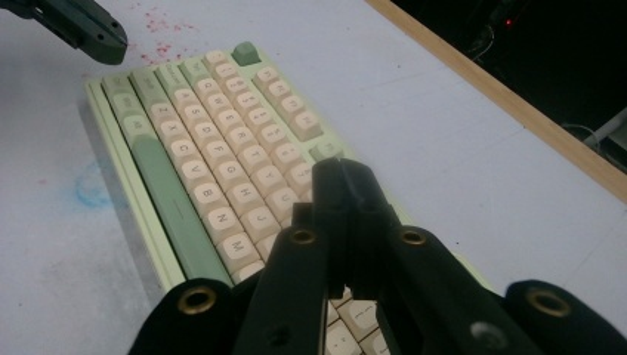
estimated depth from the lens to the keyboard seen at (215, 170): 19.8 cm.
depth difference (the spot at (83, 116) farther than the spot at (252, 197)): 4.9 cm.
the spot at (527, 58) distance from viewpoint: 156.5 cm.
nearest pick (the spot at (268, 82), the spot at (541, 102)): The spot at (268, 82).
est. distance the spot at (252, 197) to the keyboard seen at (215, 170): 3.1 cm.
